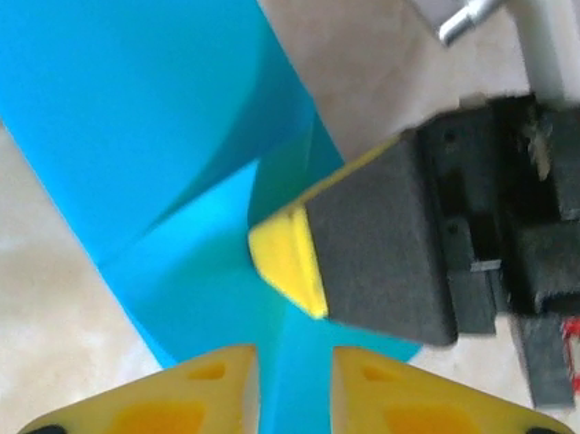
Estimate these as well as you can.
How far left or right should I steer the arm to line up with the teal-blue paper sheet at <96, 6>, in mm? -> 63 to the left
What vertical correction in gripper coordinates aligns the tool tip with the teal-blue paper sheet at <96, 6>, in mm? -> 45 up
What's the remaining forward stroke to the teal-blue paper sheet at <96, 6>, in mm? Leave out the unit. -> 106
